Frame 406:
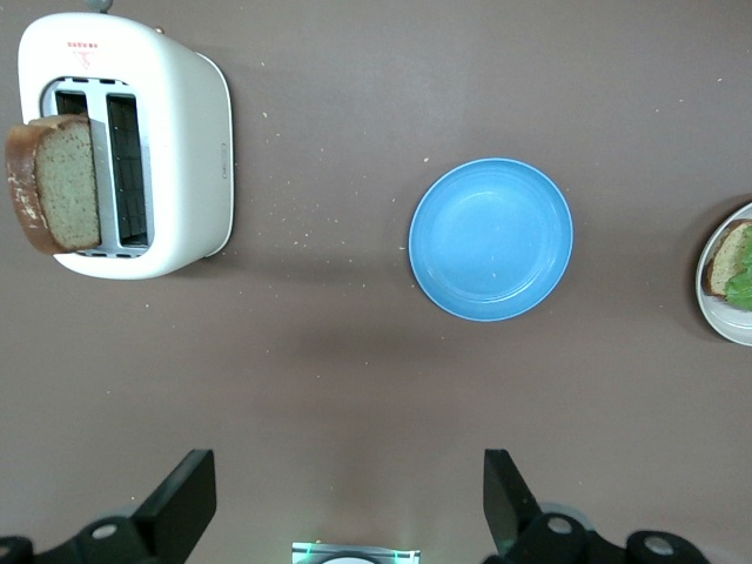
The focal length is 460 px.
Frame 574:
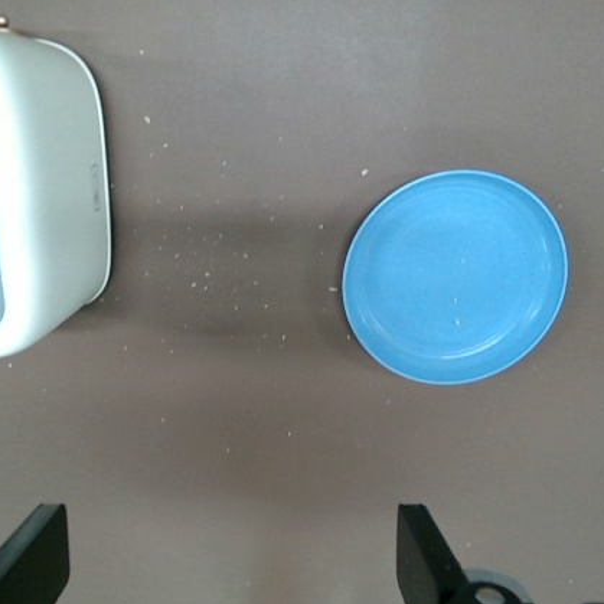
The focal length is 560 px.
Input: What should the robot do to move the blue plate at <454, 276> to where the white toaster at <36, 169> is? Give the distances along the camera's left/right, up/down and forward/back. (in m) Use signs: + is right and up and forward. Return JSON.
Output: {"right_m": -0.322, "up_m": 0.062, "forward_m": -0.147}
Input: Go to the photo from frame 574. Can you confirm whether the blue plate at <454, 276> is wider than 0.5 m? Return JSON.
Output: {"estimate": false}
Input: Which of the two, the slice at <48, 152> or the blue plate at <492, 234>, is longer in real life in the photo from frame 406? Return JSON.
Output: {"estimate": "blue plate"}
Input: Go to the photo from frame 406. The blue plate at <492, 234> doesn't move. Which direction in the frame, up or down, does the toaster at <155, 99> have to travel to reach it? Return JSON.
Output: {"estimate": "down"}
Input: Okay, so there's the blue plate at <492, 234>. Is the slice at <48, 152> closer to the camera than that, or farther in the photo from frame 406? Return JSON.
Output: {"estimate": "closer"}
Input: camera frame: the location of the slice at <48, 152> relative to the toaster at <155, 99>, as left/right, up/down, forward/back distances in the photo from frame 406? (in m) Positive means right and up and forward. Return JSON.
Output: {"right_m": -0.059, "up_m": -0.056, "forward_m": -0.041}
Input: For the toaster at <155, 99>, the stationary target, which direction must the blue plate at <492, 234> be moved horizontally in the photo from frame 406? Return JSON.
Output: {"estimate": "left"}
